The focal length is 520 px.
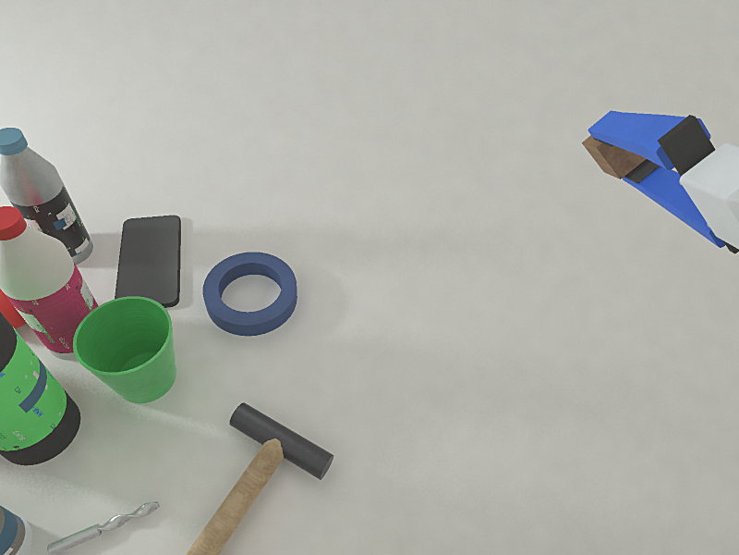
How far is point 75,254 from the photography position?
25.86 inches

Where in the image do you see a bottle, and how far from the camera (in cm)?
(41, 194), 57.7 cm

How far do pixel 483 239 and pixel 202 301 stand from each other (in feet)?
1.302

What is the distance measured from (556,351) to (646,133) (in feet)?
1.275

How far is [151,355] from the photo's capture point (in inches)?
23.31

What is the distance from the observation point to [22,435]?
18.43 inches

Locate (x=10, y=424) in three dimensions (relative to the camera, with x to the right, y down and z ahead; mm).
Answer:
(-309, 126, 449)

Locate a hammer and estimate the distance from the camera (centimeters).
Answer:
(258, 474), 50.0 centimeters

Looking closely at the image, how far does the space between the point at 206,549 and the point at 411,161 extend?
2.035 feet

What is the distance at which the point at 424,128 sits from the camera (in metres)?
0.913

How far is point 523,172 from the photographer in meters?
0.858

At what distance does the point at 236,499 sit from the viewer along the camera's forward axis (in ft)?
1.587

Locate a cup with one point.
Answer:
(128, 347)

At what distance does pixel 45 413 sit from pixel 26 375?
0.186 ft

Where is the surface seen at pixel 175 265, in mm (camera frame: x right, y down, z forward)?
(-249, -16, 670)

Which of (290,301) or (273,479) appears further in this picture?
(290,301)

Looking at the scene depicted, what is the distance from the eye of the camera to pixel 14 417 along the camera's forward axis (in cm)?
44.7

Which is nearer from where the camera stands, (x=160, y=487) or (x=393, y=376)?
(x=160, y=487)

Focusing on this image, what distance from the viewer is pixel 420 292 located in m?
0.685

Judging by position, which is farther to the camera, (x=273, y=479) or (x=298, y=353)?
(x=298, y=353)
